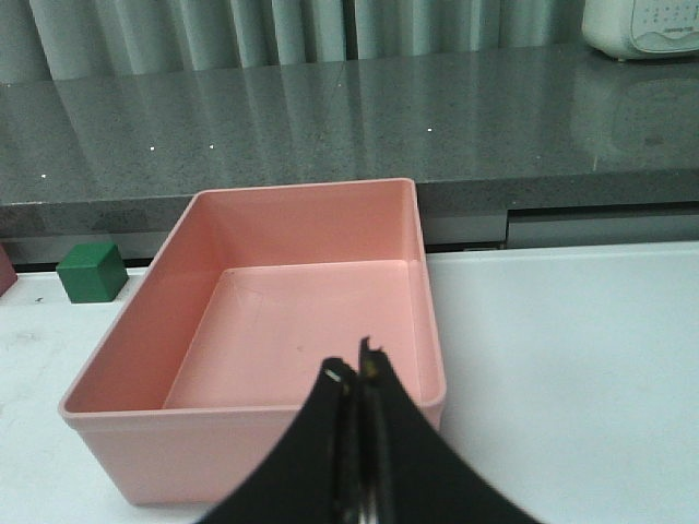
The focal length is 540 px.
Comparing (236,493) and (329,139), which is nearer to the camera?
(236,493)

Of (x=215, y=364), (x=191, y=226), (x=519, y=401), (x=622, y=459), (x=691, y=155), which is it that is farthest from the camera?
(x=691, y=155)

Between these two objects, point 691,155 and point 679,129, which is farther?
point 679,129

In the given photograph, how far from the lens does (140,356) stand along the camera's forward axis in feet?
1.398

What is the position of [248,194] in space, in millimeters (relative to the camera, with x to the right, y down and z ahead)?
(-105, -59, 579)

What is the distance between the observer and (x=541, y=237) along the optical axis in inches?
24.65

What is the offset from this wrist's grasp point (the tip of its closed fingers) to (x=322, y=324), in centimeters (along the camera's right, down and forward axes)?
(-2.6, 4.3, 41.4)

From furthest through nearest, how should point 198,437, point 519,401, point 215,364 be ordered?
point 215,364, point 519,401, point 198,437

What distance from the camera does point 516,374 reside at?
0.458 m

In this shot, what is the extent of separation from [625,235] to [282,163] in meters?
0.411

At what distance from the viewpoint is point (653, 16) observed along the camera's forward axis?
837mm

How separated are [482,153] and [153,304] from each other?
1.337 feet

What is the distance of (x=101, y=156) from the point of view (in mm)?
733

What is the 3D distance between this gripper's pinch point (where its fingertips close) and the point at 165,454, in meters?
0.275

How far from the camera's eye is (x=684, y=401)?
1.384 ft

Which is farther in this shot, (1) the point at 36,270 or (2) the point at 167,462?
(1) the point at 36,270

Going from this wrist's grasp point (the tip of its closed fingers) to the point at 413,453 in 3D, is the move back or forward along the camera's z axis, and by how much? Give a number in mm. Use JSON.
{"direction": "back", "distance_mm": 40}

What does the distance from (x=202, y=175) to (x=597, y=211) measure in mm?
462

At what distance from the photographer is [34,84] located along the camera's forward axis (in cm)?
112.9

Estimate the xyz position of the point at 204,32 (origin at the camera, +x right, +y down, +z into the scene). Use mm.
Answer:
(-293, -450, 1123)

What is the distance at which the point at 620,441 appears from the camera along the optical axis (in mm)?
396

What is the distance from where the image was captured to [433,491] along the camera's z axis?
67 millimetres

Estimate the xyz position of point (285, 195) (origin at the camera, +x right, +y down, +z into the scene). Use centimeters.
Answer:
(-6.5, -5.8, 57.8)

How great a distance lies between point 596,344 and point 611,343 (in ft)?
0.041

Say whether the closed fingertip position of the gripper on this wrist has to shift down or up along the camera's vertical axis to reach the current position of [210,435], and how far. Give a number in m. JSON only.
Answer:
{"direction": "down", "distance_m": 0.082}

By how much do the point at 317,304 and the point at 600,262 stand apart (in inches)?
12.19

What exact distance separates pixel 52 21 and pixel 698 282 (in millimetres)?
1230
